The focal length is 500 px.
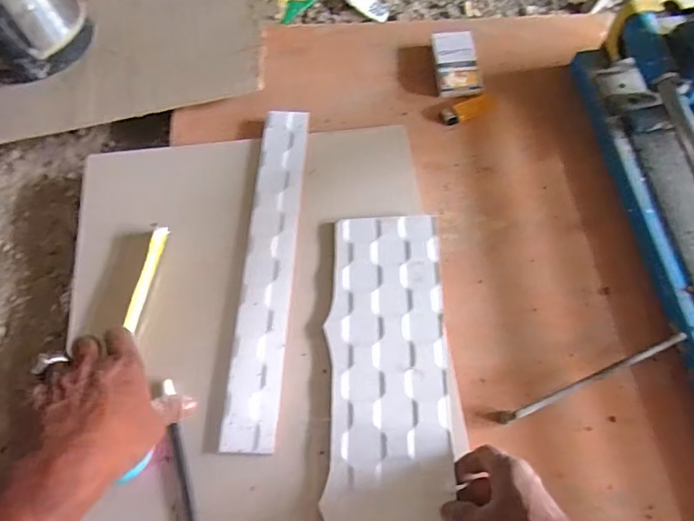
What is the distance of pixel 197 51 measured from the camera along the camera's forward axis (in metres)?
0.661

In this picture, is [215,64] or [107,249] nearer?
[107,249]

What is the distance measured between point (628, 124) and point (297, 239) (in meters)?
0.416

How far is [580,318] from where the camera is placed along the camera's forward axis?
538 millimetres

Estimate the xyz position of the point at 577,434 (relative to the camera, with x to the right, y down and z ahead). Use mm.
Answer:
(229, 172, 490)

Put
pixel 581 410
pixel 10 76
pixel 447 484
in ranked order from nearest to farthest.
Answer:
pixel 447 484 → pixel 581 410 → pixel 10 76

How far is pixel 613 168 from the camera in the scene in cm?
58.8

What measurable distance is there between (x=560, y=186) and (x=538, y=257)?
0.323 feet

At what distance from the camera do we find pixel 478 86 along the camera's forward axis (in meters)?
0.625

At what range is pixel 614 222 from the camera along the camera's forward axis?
563 mm

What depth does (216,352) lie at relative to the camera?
20.46 inches

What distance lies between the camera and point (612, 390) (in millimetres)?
505

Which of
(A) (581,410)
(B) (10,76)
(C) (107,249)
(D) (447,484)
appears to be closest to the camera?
(D) (447,484)

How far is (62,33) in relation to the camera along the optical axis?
25.02 inches

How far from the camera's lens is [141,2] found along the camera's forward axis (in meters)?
0.712

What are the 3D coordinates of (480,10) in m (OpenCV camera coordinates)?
(0.200, -0.374, 0.747)

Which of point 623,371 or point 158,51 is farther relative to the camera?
point 158,51

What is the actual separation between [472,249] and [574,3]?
1.493ft

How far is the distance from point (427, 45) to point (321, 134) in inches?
7.91

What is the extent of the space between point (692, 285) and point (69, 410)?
0.580m

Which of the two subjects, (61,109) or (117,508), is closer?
(117,508)

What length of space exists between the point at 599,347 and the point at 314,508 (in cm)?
33.0

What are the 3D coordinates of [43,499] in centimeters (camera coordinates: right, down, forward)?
(-16.6, 13.1, 28.1)
